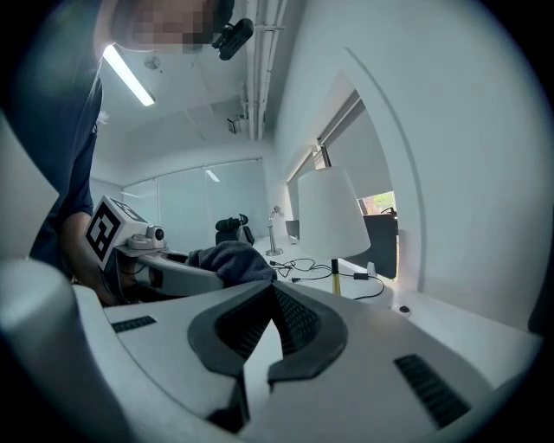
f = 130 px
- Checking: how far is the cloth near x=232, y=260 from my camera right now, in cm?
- About 12.7 cm
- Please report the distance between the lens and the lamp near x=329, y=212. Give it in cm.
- About 22.9 cm
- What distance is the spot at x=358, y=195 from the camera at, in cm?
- About 84.1 cm
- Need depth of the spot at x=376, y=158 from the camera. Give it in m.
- About 0.631 m
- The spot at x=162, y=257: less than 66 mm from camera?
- Nope
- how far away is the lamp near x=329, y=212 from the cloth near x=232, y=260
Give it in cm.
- About 18.2 cm
